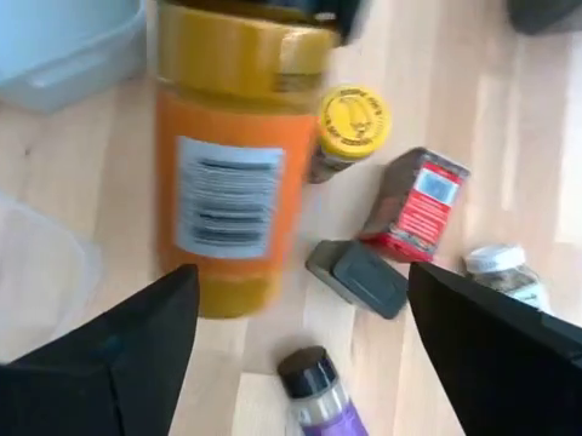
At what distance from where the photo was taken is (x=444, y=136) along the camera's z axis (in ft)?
1.261

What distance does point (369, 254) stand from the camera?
277 millimetres

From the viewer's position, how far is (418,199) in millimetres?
301

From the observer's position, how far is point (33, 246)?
0.308m

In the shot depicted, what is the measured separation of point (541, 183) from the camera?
39.9 cm

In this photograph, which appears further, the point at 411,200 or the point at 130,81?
the point at 130,81

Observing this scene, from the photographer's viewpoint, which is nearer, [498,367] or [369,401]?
[498,367]

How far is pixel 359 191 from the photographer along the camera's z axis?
0.364 meters

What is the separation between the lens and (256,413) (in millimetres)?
331

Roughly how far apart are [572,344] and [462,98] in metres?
0.372

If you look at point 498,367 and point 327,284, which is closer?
point 498,367

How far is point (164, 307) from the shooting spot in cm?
7.9

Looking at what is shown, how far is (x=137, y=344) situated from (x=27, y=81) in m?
0.269

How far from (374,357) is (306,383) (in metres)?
0.082

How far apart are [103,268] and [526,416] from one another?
31.7cm

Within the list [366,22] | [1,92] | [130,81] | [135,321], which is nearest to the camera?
[135,321]

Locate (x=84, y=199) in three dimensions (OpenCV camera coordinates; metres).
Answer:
(-0.174, -0.016, 0.318)

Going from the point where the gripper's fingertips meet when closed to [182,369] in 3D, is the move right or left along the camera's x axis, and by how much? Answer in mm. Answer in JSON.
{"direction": "left", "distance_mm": 28}

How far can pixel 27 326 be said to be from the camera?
0.303 meters

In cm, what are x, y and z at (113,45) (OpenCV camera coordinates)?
(-12.6, -12.3, 26.9)

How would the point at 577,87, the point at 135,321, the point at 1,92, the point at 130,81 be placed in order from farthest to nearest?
the point at 577,87 → the point at 130,81 → the point at 1,92 → the point at 135,321

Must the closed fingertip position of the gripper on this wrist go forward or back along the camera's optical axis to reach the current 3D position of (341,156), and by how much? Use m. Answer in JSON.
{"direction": "forward", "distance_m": 0.145}

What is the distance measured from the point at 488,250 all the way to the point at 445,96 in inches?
5.91

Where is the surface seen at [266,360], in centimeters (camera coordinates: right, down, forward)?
(-2.2, 12.2, 33.7)

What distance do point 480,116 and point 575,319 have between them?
0.213 metres

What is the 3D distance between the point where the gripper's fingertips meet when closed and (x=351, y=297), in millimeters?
205

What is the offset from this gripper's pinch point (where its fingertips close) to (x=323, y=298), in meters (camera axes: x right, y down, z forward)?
(0.025, 0.053, 0.240)
